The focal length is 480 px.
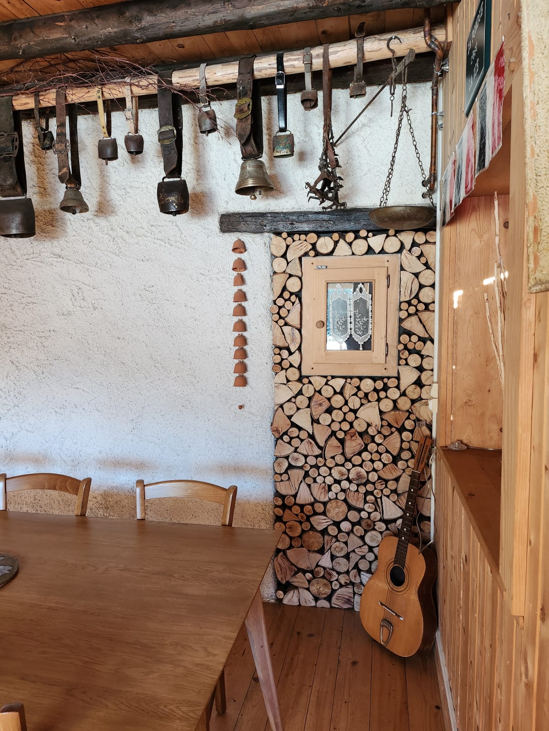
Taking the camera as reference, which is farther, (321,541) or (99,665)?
(321,541)

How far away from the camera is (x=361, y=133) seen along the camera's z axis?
251cm

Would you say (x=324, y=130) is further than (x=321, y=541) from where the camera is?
No

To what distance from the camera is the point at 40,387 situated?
301cm

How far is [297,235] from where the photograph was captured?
257 centimetres

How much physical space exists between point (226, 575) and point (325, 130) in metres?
1.92

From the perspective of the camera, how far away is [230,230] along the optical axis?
8.69 ft

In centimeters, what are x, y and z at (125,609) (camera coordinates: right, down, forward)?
(-42, 69, 134)

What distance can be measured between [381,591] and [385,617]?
4.5 inches

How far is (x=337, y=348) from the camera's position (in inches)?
102

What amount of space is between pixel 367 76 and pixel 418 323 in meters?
1.28

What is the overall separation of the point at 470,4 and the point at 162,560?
219cm

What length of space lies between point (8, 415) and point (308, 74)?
265cm

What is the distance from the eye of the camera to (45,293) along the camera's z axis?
2953 mm

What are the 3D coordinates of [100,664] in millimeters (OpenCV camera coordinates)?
(-410, 707, 1126)

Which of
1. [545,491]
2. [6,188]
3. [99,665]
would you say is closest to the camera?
[545,491]

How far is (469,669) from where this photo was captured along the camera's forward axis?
150cm

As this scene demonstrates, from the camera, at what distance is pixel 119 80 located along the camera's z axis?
8.13ft

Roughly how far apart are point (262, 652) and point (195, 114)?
8.63 feet

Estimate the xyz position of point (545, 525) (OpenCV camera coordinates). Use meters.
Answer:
(0.49, 0.29, 0.86)

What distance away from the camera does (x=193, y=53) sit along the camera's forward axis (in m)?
2.49

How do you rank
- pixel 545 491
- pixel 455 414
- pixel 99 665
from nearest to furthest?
1. pixel 545 491
2. pixel 99 665
3. pixel 455 414

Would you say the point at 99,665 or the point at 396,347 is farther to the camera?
the point at 396,347
